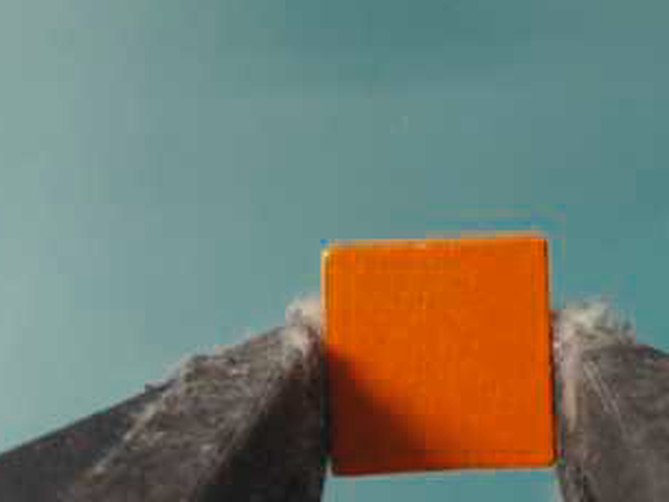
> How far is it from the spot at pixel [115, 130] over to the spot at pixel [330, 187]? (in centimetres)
around 4.7 cm
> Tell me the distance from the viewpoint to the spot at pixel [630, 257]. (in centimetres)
around 28.8 cm
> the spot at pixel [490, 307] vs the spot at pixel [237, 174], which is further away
the spot at pixel [237, 174]
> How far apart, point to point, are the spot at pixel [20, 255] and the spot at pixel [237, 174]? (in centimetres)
around 4.7 cm
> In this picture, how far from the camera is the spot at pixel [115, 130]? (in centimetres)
around 30.5 cm
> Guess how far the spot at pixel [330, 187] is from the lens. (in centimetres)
around 29.7 cm
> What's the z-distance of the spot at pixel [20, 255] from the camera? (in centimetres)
around 29.8 cm
